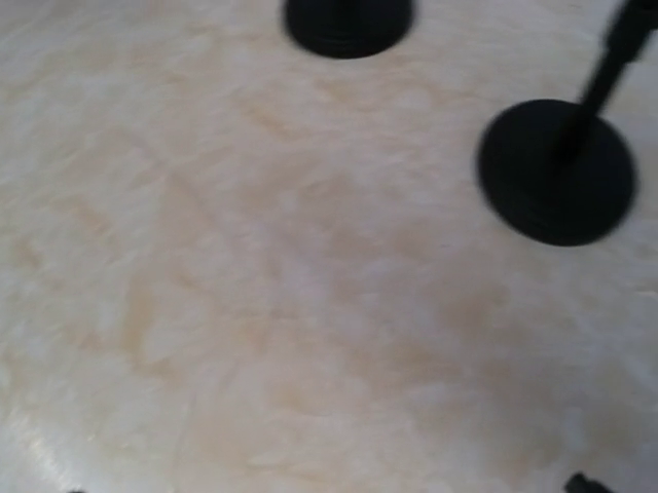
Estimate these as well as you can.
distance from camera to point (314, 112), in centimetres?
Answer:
38.0 cm
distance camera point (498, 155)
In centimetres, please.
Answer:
33.7 cm
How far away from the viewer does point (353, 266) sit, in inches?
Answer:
12.8 in
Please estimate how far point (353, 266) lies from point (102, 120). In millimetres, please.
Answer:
238 mm
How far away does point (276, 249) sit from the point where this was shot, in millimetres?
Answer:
335 mm
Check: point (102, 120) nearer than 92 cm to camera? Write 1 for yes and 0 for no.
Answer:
1
